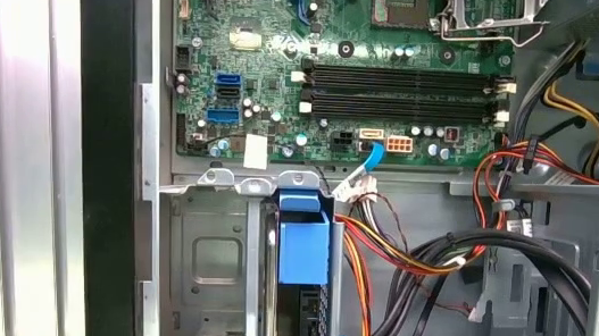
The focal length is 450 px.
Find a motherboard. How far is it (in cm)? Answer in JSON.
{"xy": [312, 50], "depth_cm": 32.3}
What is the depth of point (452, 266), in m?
0.296
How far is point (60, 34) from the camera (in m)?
0.325
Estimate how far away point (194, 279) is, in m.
0.348
